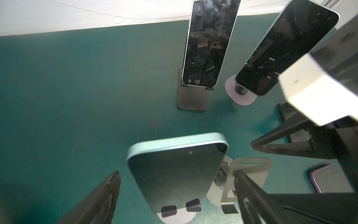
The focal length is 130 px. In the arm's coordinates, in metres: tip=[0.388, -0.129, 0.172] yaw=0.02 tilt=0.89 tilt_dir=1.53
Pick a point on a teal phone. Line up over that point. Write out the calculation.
Teal phone: at (174, 170)
Going straight down, the gripper lands at: (174, 179)
Offset right in the image ≈ -0.001 m
Offset up in the image ≈ 0.006 m
Image right, in the arm's axes = (cos(yaw), sin(yaw)) = (cos(0.02), sin(0.02)) = (1.000, 0.020)
Image up, in the arm's axes = (-sin(yaw), cos(yaw)) = (-0.020, 1.000)
Move = offset right × image right + offset up × image up = -0.001 × (1.000, 0.020) + 0.006 × (-0.020, 1.000) = (-0.001, 0.006) m
New position = tip + move = (0.388, -0.129) + (-0.001, 0.006) = (0.387, -0.123) m
Distance to move = √((-0.001)² + 0.006²) = 0.006 m
Lined up already (within 0.02 m)? 0.006 < 0.02, so yes
